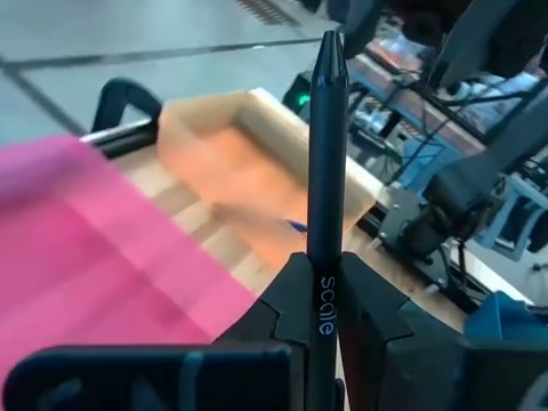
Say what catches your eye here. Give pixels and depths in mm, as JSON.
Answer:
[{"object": "black pen", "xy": [325, 171], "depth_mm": 94}, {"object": "barrel", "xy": [323, 257], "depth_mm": 96}]

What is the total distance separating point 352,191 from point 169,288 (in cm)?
30.0

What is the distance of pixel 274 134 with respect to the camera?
580 mm

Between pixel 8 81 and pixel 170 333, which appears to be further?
pixel 8 81

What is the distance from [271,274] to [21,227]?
0.773 feet

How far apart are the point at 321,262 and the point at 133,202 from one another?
26.7 centimetres

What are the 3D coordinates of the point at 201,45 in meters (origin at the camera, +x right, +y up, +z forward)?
(-0.586, 1.306, 3.045)

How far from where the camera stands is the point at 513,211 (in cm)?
46.7

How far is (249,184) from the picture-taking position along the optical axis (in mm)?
505

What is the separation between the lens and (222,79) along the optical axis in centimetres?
276.4

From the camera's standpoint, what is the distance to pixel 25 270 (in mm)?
293

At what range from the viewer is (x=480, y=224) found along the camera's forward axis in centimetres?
49.4

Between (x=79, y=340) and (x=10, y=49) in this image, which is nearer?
(x=79, y=340)

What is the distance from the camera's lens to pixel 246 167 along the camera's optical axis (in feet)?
1.74

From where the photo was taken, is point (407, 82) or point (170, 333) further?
point (407, 82)

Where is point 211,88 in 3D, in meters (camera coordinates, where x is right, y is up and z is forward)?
(-0.428, 0.812, 2.596)

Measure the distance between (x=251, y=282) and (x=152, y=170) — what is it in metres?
0.18

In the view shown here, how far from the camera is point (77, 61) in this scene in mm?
2129
